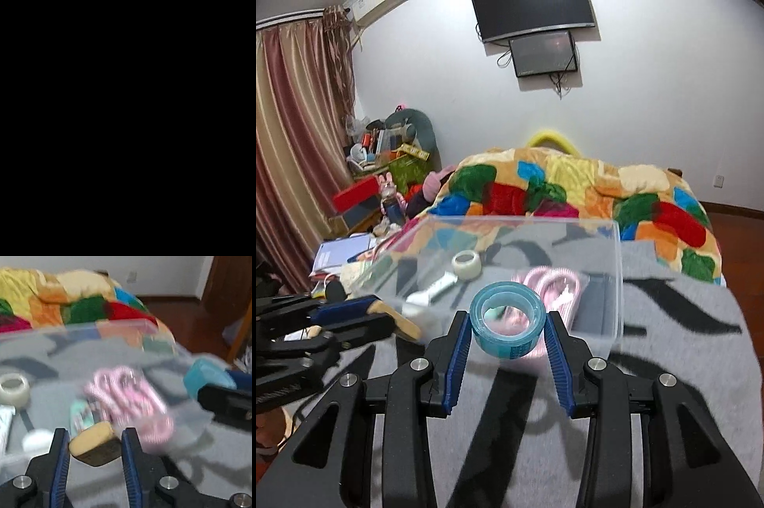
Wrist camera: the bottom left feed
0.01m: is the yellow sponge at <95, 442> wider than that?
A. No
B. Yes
B.
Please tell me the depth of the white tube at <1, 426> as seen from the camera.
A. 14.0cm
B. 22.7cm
B.
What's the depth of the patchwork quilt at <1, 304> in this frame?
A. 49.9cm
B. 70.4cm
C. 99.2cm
B.
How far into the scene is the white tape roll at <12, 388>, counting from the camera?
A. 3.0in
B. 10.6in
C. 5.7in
B.
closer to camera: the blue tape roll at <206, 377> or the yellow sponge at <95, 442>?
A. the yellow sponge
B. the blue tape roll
A.
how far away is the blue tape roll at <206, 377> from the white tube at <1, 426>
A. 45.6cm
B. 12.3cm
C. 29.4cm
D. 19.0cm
D.
